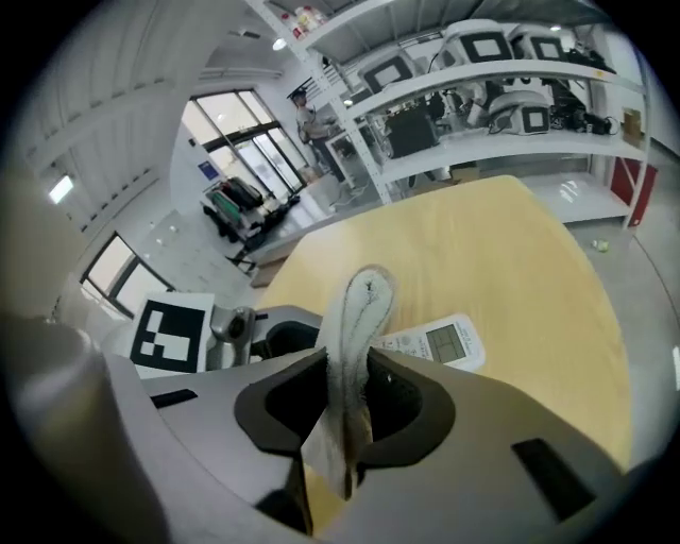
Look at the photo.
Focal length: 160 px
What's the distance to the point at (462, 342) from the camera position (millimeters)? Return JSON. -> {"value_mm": 102}
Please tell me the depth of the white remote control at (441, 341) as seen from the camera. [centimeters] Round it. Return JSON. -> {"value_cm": 11}
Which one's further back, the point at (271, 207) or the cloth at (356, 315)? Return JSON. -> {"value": "point at (271, 207)"}
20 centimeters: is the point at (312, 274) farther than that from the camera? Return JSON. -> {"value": true}
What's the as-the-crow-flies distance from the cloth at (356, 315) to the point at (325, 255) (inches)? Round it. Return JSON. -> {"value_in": 11}
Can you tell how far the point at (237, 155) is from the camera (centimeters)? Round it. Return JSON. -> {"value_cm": 330}
